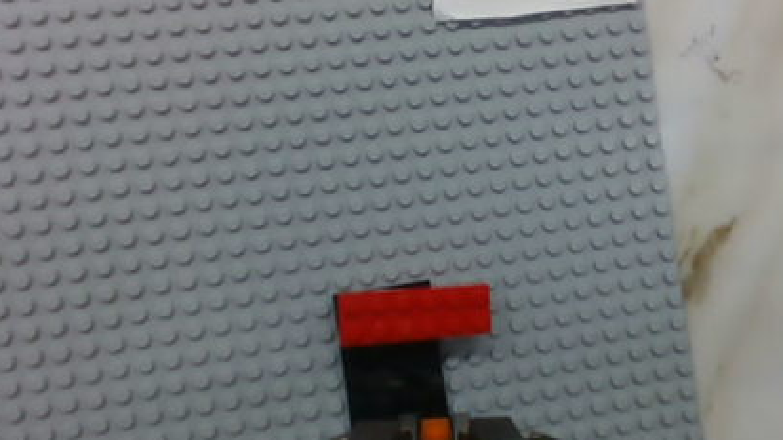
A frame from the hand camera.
[request] From the baseplate near (x=180, y=136), in which camera directions and by how much does the red Lego brick near (x=412, y=315) lie? Left/right, up/down, forward/back please. Report lengths in cm. Count right and down and forward as positive. Format: JSON
[reply] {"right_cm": 7.4, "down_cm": 5.7, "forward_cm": -0.2}
[request] Does the red Lego brick near (x=412, y=315) exceed the width that fits between gripper fingers opened to 3 centimeters? Format: JSON
[reply] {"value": false}
